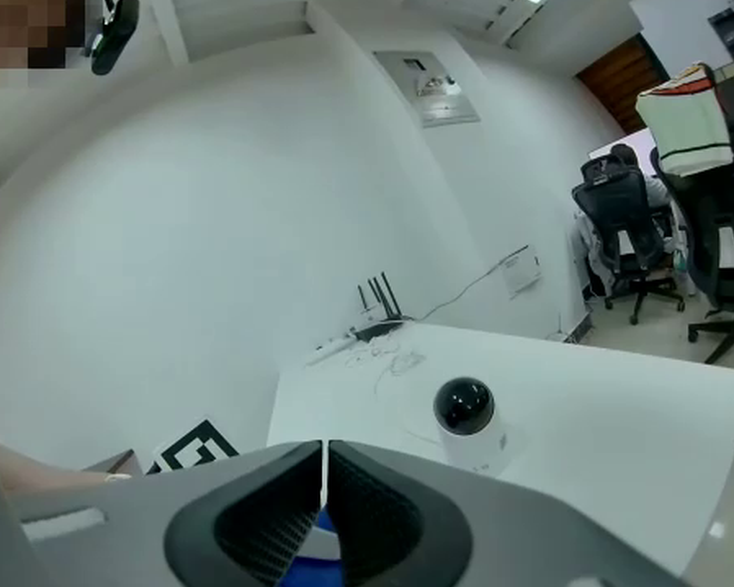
Question: Could you estimate how far point (x=401, y=116) is from the camera?
Answer: 117.9 cm, roughly.

Question: Is it more than 70 cm from the camera to point (x=221, y=147)? True or false?
Answer: True.

Question: Pick the nearer of point (x=255, y=393) and point (x=448, y=126).
Answer: Point (x=255, y=393) is closest.

Question: What depth does the camera see point (x=352, y=159) at?
Answer: Point (x=352, y=159) sits about 125.3 cm away.

Question: Is point (x=489, y=174) less than 180 cm out from the lens? True or false?
Answer: True.

